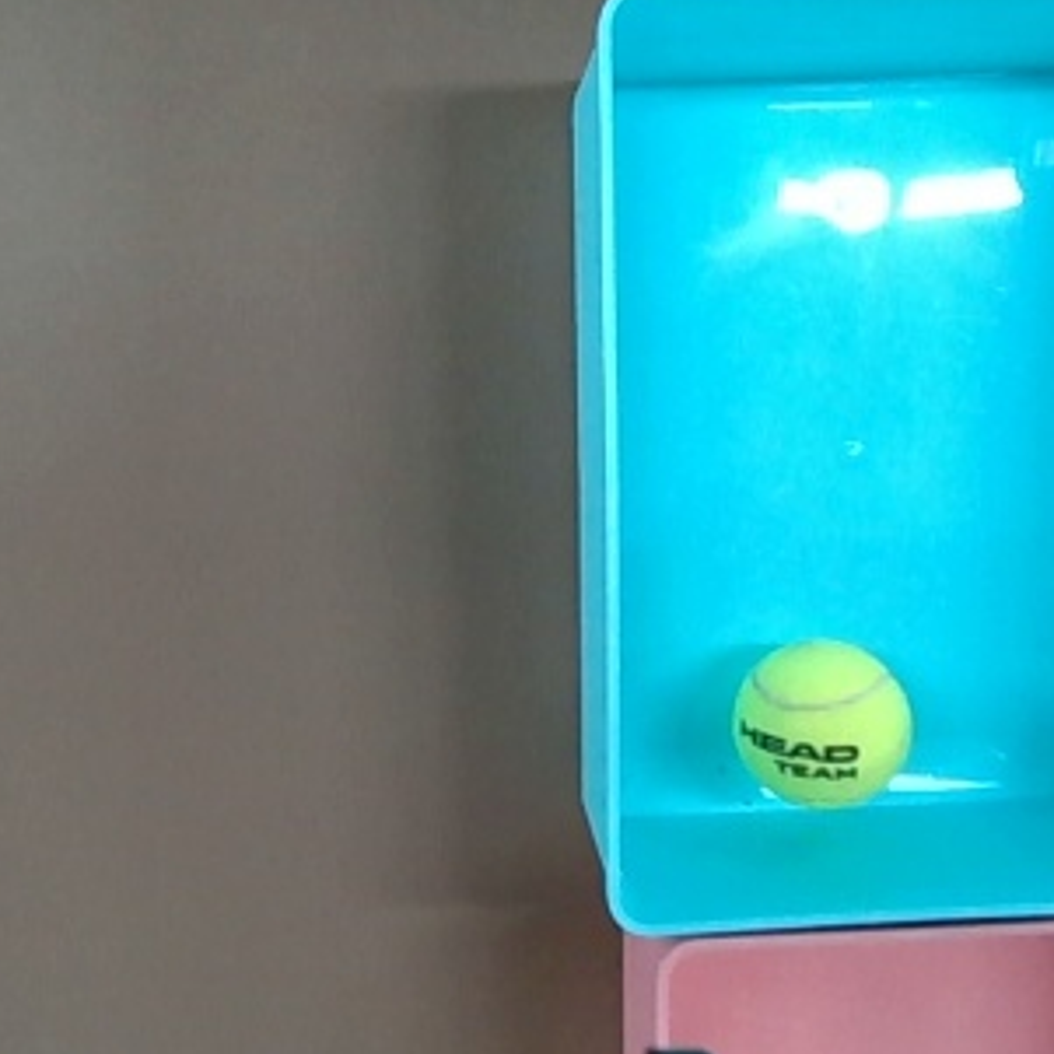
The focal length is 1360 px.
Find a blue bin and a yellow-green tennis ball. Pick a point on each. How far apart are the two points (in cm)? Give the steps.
Blue bin: at (954, 246), depth ≈ 54.2 cm
Yellow-green tennis ball: at (821, 712), depth ≈ 51.2 cm
Difference in the image plane ≈ 19.5 cm
Depth difference = 54.2 − 51.2 = 3.0 cm
Total distance = √(difference in the image plane² + depth difference²) = √(19.5² + 3.0²) = 19.7 cm
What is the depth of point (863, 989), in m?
0.584
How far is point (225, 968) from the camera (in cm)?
58.1
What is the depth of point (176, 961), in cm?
58.0
